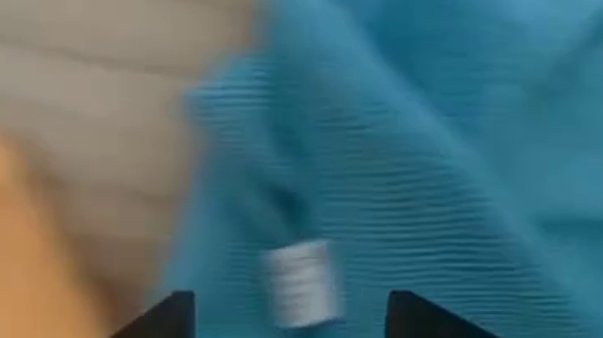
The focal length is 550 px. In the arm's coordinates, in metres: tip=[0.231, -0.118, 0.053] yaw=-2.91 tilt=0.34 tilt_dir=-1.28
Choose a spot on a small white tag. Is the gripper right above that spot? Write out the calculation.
Small white tag: pixel (298, 263)
Where the gripper would land: (286, 278)
Offset right in the picture ≈ 0.003 m
Offset up in the picture ≈ 0.004 m
Picture right, in the arm's axes = (cos(yaw), sin(yaw)) = (cos(-2.91), sin(-2.91)) = (-0.973, -0.230)
Picture up, in the arm's axes = (-sin(yaw), cos(yaw)) = (0.230, -0.973)
Move = offset right * picture right + offset up * picture up = 0.003 * (-0.973, -0.230) + 0.004 * (0.230, -0.973) = (-0.002, -0.005) m
Target = tip + move = (0.231, -0.118) + (-0.002, -0.005) = (0.229, -0.123) m
Length of the move = sqrt((-0.002)^2 + (-0.005)^2) = 0.005 m
Lined up (within 0.02 m)? 0.005 < 0.02, so yes
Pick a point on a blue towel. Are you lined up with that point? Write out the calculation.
Blue towel: pixel (496, 113)
Where the gripper would land: (286, 278)
Offset right in the picture ≈ 0.067 m
Offset up in the picture ≈ 0.051 m
Picture right, in the arm's axes = (cos(yaw), sin(yaw)) = (cos(-2.91), sin(-2.91)) = (-0.973, -0.230)
Picture up, in the arm's axes = (-sin(yaw), cos(yaw)) = (0.230, -0.973)
Move = offset right * picture right + offset up * picture up = 0.067 * (-0.973, -0.230) + 0.051 * (0.230, -0.973) = (-0.053, -0.065) m
Target = tip + move = (0.231, -0.118) + (-0.053, -0.065) = (0.178, -0.183) m
Length of the move = sqrt((-0.053)^2 + (-0.065)^2) = 0.084 m
Lined up (within 0.02 m)? 0.084 >= 0.02, so no
